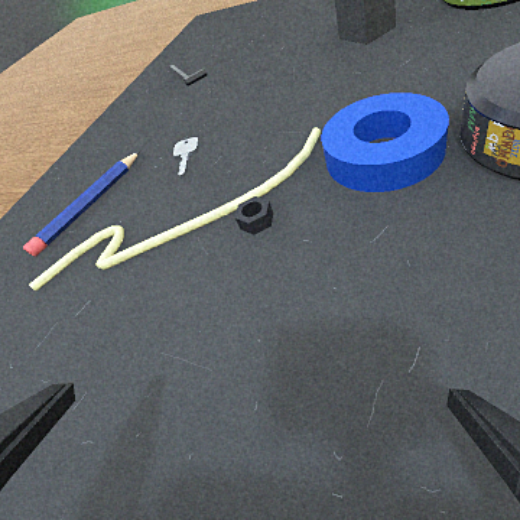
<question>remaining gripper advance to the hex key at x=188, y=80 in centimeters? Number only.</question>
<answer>32.1</answer>
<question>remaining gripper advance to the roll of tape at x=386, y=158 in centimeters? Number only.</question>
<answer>10.8</answer>
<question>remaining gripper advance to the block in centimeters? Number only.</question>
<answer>25.7</answer>
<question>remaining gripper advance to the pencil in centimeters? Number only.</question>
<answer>18.7</answer>
